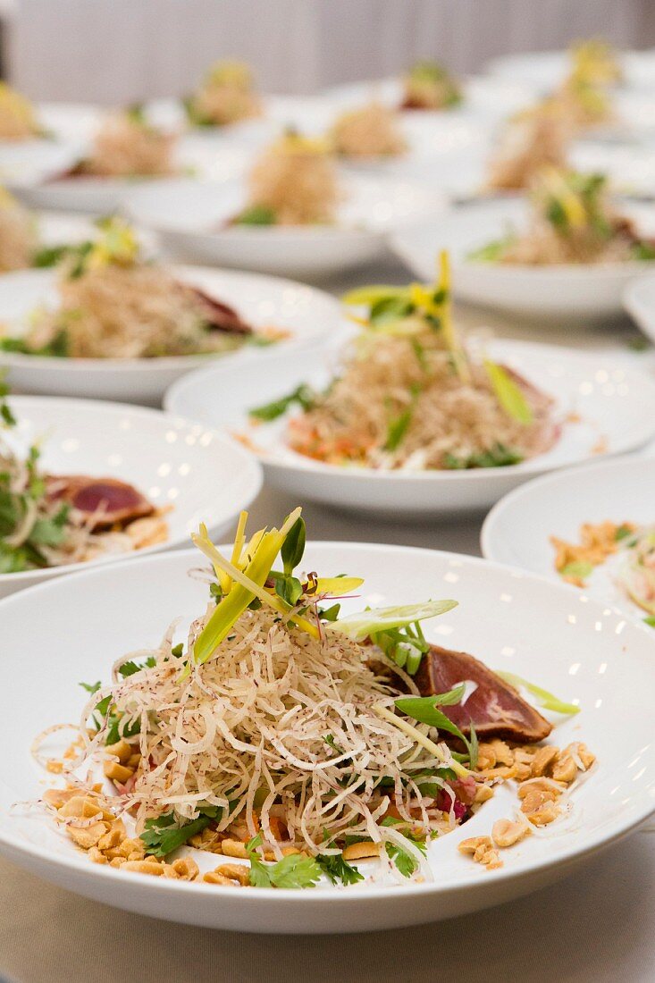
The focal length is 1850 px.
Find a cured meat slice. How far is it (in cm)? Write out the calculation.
Position in the image: (482, 701)
Edges: (422, 659), (543, 738)
Span in pixels = sqrt((543 - 422)^2 + (738 - 659)^2) = 145 px
Actual span: about 5.4 cm
Depth = focal length * actual span / span in pixels = 1850 * 5.4 / 145 = 68.9 cm
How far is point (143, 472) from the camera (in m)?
0.952
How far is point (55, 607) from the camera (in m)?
0.741
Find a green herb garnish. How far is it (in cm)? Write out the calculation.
Position in the image: (169, 834)
Edges: (144, 842), (211, 819)
Span in pixels = sqrt((211 - 144)^2 + (842 - 819)^2) = 71 px
Actual span: about 2.4 cm
Depth = focal length * actual span / span in pixels = 1850 * 2.4 / 71 = 62.5 cm
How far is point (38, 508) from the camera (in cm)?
88.4
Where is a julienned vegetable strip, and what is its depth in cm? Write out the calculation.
Position in the image: (420, 738)
Edges: (374, 705), (469, 774)
Span in pixels = sqrt((469 - 374)^2 + (774 - 705)^2) = 117 px
Actual span: about 4.2 cm
Depth = focal length * actual span / span in pixels = 1850 * 4.2 / 117 = 66.4 cm
